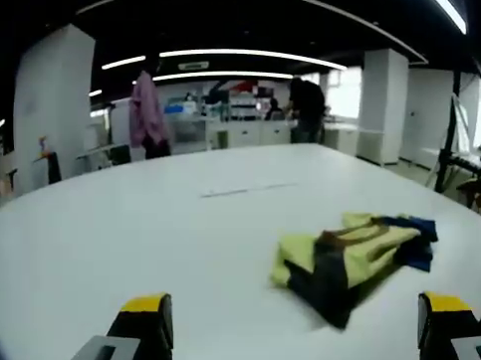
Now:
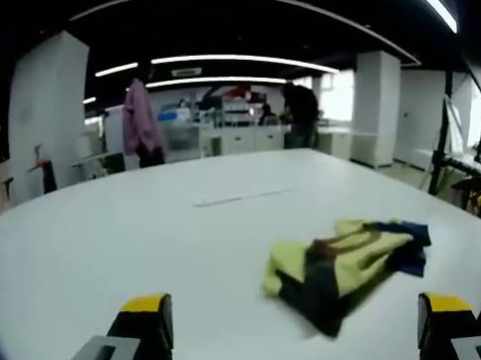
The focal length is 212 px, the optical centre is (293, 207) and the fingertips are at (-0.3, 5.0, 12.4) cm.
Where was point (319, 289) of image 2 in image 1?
[328, 279]
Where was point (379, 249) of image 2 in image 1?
[388, 242]
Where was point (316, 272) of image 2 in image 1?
[325, 263]
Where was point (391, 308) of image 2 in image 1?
[399, 302]
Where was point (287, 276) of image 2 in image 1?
[296, 267]
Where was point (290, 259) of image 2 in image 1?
[298, 249]
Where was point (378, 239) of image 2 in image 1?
[387, 232]
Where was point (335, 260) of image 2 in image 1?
[344, 251]
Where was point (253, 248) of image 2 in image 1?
[259, 239]
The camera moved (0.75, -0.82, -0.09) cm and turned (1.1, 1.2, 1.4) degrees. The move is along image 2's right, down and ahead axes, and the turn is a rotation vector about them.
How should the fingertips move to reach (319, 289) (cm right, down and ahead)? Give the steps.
In image 1: (328, 279)
Lens distortion: small
Corrected for the turn = (328, 279) rotated by (-1.1, -1.2, -1.4) degrees = (325, 282)
Shift in y = 282 − 289 = -7 px, too small to triangulate
Depth ≈ 23.8 cm
Right of the camera ≈ 3.0 cm
Down from the camera ≈ 9.7 cm
Offset = (right, down, depth) − fingertips = (3.0, 9.7, 23.8) − (-0.3, 5.0, 12.4) = (3.3, 4.7, 11.4) cm
Between the fingers? no
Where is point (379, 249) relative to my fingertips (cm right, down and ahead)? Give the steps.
In image 1: (388, 242)
Lens distortion: small
Corrected for the turn = (388, 242) rotated by (-1.1, -1.2, -1.4) degrees = (384, 244)
Shift in x = 384 − 379 = 5 px, too small to triangulate
Depth ≈ 28.9 cm
Right of the camera ≈ 12.7 cm
Down from the camera ≈ 6.1 cm
Offset = (right, down, depth) − fingertips = (12.7, 6.1, 28.9) − (-0.3, 5.0, 12.4) = (13.0, 1.1, 16.5) cm
Between the fingers? no
